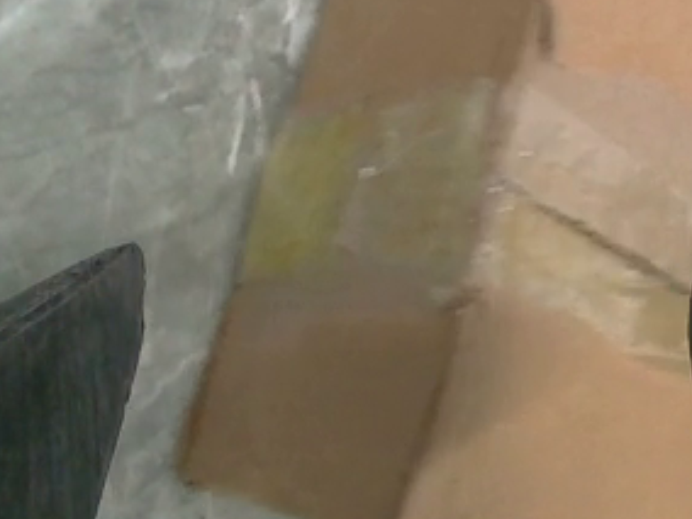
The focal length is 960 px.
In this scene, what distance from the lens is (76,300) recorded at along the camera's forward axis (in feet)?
0.418

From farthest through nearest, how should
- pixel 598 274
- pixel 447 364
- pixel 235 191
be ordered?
pixel 235 191
pixel 598 274
pixel 447 364

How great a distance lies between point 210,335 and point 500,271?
0.107 metres

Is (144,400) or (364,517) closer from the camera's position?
(364,517)

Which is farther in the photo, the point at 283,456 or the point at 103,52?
the point at 103,52

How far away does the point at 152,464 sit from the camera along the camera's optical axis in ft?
0.902

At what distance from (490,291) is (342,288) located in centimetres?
4.2

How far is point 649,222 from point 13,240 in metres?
0.161

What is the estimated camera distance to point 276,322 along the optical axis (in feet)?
0.825

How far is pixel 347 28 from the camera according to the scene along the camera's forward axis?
0.919ft

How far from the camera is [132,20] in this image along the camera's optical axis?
268 millimetres

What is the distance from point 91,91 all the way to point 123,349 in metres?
0.134

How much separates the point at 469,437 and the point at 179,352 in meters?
0.106

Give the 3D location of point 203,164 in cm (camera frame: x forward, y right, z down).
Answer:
(28.1, -4.1, -2.8)

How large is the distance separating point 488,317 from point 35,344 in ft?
0.360

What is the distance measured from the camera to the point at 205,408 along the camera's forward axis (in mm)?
273

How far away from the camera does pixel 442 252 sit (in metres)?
0.209

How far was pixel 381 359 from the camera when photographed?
0.212 metres

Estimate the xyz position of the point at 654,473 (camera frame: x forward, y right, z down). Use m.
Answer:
(0.234, 0.076, 0.053)

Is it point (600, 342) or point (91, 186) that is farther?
point (91, 186)

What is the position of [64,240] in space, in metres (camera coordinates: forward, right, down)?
(0.260, -0.073, -0.006)

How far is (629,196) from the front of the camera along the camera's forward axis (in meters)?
0.230

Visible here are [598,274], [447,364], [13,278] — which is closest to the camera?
[447,364]
